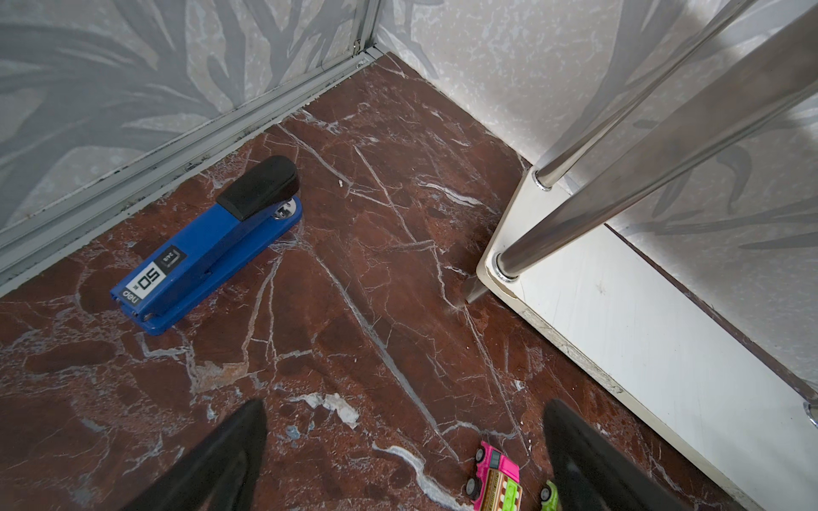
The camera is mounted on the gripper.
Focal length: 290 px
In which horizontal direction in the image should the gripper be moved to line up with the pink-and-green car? right
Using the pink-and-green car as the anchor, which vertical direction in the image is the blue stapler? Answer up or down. up
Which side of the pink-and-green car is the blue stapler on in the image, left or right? left
